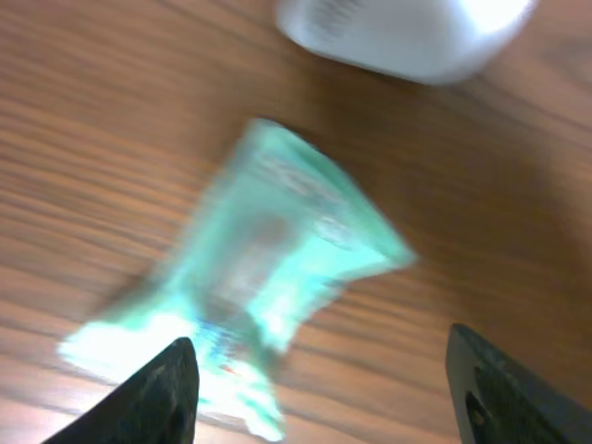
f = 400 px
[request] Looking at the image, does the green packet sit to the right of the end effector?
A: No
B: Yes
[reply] A: No
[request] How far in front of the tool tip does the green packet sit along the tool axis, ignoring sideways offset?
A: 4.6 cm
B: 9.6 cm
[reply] B: 9.6 cm
